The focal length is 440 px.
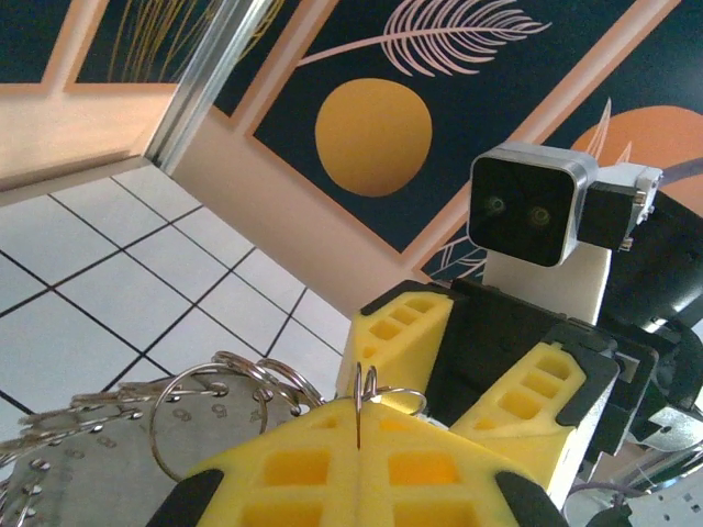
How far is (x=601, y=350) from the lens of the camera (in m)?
0.154

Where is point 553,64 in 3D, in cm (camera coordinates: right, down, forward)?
(27.7, -27.5, 58.6)

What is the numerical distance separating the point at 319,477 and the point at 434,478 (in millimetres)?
19

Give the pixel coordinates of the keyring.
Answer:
(197,424)

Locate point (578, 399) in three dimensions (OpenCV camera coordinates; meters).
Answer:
(0.071, 0.041, 0.133)

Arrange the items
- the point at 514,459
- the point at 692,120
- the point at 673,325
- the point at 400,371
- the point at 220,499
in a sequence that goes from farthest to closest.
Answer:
the point at 692,120 > the point at 673,325 > the point at 400,371 > the point at 514,459 > the point at 220,499

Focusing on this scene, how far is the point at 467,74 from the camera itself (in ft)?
1.996

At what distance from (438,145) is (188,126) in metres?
0.393

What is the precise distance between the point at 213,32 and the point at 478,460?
0.682 m

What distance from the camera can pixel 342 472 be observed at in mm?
64

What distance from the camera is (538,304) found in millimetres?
193

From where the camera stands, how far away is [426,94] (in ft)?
2.061

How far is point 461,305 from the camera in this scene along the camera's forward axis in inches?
7.47

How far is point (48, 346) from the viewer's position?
0.349 metres

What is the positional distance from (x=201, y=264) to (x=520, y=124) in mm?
484

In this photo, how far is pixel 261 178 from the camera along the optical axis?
716mm

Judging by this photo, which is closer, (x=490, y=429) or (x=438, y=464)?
(x=438, y=464)

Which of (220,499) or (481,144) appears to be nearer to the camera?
(220,499)
